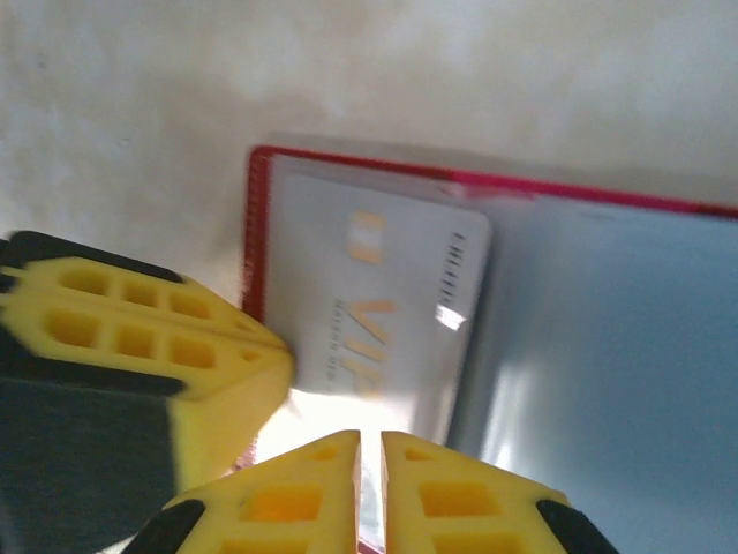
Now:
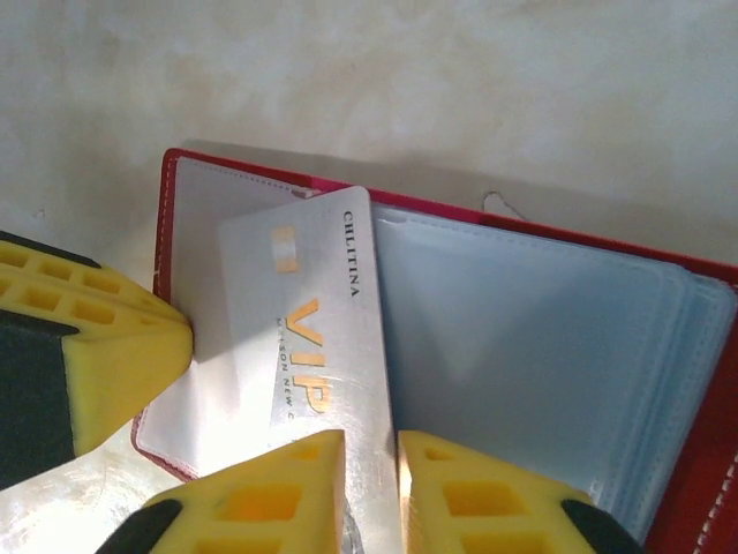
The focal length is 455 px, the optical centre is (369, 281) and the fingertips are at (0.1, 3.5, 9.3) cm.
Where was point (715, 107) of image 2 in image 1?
out of view
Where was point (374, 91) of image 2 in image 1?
[623, 42]
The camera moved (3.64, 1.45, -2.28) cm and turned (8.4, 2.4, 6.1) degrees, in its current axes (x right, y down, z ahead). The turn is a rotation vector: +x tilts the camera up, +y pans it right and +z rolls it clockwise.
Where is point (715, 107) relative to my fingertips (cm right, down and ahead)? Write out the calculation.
Same point in image 1: out of view, so can't triangulate
Depth ≈ 8.5 cm
Right of the camera = (x − centre x) × depth ÷ focal length = (715 − 369) × 8.5 ÷ 455 = 6.5 cm
Down from the camera = (y − centre y) × depth ÷ focal length = (107 − 281) × 8.5 ÷ 455 = -3.3 cm
Offset = (right, down, depth) − fingertips = (6.5, -3.3, 8.5) − (0.1, 3.5, 9.3) = (6.4, -6.8, -0.8) cm
Is that point where the fingertips would close? no
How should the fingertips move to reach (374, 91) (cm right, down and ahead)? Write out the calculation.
Same point in image 1: (623, 42)
Lens distortion: small
Without the rotation = (623, 42) rotated by (-8.4, -2.4, -6.1) degrees = (562, 103)
Parallax in x = 562 − 374 = 188 px
Pixels from centre = 562 − 369 = 193 px
Depth = (focal length × move right − pixels from centre × move ahead) ÷ parallax = (455 × 3.64 − 193 × (-2.28)) ÷ 188 = (1656.2 − (-440.04)) ÷ 188 = 2096.24 ÷ 188 = 11.2 cm
Right of the camera = (x − centre x) × depth ÷ focal length = (374 − 369) × 11.2 ÷ 455 = 0.1 cm
Down from the camera = (y − centre y) × depth ÷ focal length = (91 − 281) × 11.2 ÷ 455 = -4.7 cm
Offset = (right, down, depth) − fingertips = (0.1, -4.7, 11.2) − (0.1, 3.5, 9.3) = (0.0, -8.2, 1.9) cm
Is that point where the fingertips would close? no
